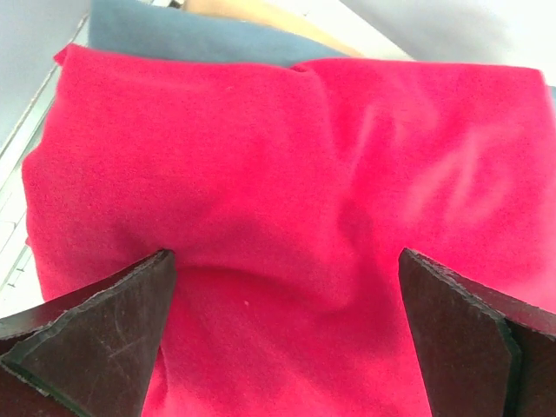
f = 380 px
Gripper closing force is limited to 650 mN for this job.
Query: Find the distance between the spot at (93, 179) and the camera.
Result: About 13.9cm.
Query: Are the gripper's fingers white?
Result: No, they're dark.
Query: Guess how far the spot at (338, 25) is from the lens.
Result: About 25.3cm.
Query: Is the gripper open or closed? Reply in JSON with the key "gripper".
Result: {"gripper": "open"}
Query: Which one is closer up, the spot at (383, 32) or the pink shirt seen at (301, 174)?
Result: The pink shirt seen at (301, 174).
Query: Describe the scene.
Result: A bright pinkish-red piece of soft fabric fills most of the view, with gentle folds across it. Two dark gripper fingers reach in from the lower left and lower right. Behind the fabric are a blue-grey piece of material, something tan, and pale surfaces.
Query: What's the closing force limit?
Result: The closing force limit is 650 mN.
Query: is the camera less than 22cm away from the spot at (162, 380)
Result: Yes.
